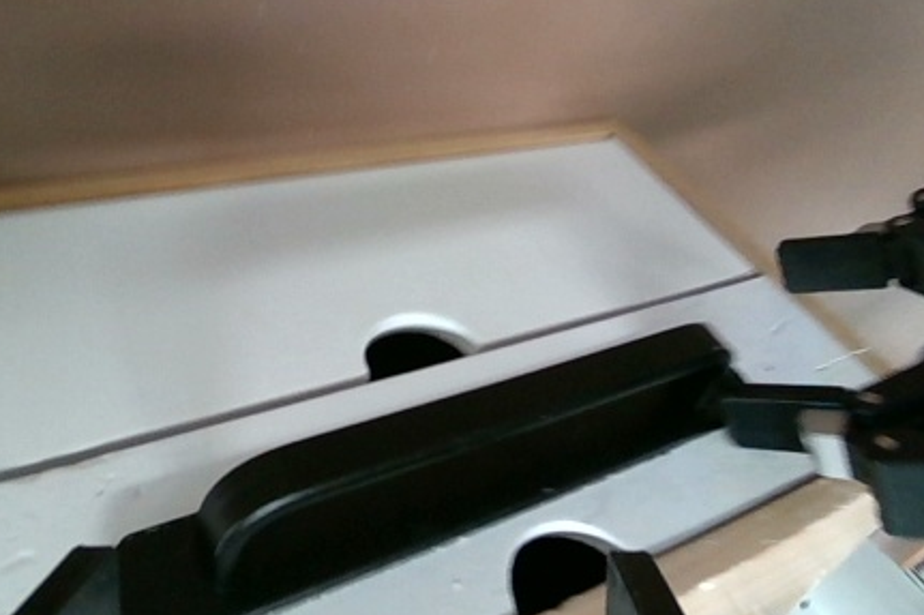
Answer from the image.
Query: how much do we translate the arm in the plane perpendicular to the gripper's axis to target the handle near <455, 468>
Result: 0.8 inches right, 0.1 inches up
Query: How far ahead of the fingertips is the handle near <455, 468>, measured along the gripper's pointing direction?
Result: around 1.9 inches
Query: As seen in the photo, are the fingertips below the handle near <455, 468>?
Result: yes
